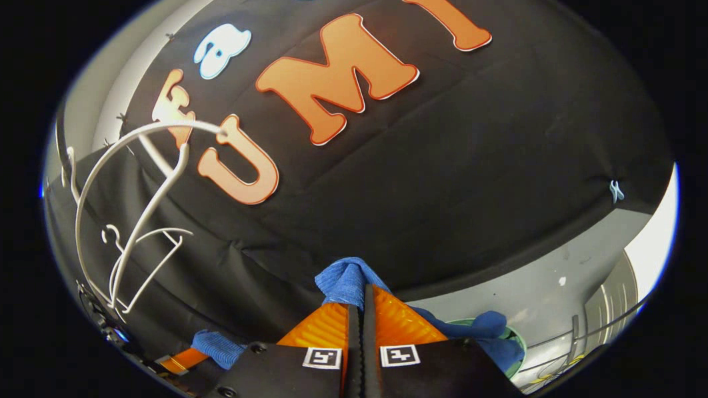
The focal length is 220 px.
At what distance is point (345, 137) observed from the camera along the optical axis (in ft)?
1.893

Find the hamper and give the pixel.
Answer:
(515,345)

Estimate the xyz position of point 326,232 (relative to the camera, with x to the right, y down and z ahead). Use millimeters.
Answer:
(-106, 144, 799)

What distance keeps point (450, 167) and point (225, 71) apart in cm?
82.2

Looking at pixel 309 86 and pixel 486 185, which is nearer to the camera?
pixel 309 86

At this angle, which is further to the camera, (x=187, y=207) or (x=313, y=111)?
(x=187, y=207)

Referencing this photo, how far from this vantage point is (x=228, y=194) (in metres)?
0.727

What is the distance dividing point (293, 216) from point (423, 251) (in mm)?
534

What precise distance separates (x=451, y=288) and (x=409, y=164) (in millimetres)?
817

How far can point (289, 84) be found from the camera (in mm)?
498

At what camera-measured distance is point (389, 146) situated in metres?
0.588

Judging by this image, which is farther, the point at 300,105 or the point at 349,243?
the point at 349,243

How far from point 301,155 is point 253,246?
1.880ft

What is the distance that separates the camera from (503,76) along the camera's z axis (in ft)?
1.405

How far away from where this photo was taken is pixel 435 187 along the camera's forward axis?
65.2 centimetres

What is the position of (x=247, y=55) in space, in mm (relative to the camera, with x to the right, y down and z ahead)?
(-337, -505, 455)

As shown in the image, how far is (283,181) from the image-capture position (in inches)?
26.39

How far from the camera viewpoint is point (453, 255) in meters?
0.819
